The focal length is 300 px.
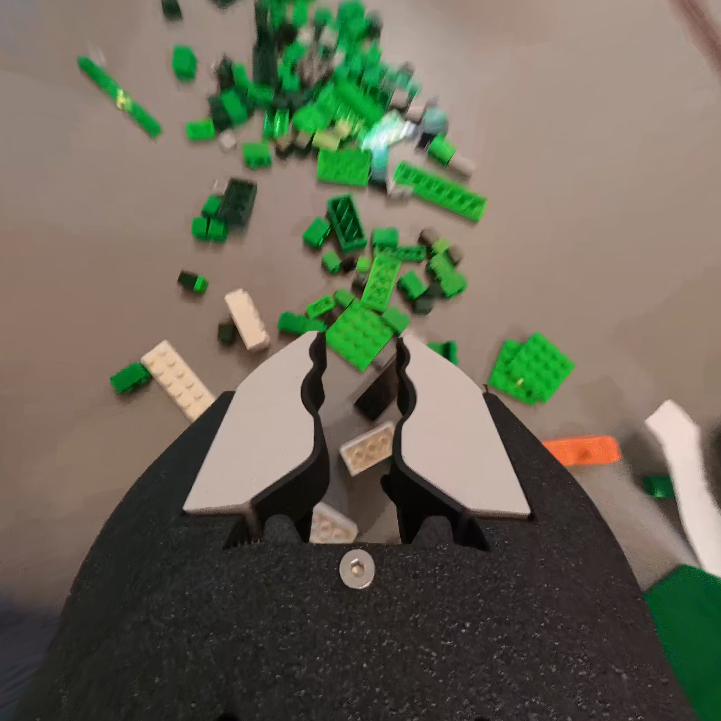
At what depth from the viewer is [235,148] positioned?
0.193 metres

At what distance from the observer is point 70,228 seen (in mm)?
177

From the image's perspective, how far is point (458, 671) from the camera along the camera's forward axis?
40 mm

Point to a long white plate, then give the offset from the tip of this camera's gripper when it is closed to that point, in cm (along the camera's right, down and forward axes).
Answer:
(175, 376), offset (-10.5, 1.9, 2.8)

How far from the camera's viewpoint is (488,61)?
0.219m

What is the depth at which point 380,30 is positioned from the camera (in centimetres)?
20.8

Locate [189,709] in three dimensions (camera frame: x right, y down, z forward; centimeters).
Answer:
(-2.1, 4.2, 3.7)

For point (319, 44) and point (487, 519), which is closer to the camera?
point (487, 519)

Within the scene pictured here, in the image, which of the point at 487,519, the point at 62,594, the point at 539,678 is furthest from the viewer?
the point at 62,594

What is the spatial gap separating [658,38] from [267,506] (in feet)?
1.364

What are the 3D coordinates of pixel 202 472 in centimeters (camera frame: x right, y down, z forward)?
(-3.6, 2.5, 6.9)

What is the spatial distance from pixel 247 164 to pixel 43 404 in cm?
18.0

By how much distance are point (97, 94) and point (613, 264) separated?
353mm

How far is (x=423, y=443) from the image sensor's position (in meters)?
0.076

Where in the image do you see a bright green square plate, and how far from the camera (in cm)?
[357, 339], 18.3 cm

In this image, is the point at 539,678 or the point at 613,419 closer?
the point at 539,678

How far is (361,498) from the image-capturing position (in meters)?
0.176

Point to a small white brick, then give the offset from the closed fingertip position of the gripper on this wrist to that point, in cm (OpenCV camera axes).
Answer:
(368, 447), offset (0.4, 5.8, 2.7)

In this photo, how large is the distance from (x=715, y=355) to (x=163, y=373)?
357 mm

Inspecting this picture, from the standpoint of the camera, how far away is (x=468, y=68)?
21.7 centimetres
